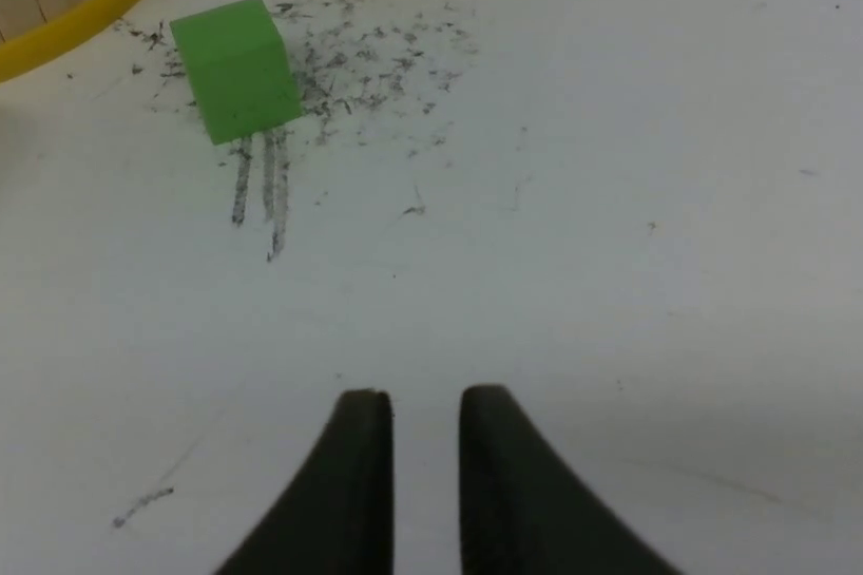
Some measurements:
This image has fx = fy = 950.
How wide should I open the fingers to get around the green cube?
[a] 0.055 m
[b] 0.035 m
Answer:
b
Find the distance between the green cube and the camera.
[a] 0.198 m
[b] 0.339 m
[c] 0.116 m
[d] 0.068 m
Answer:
b
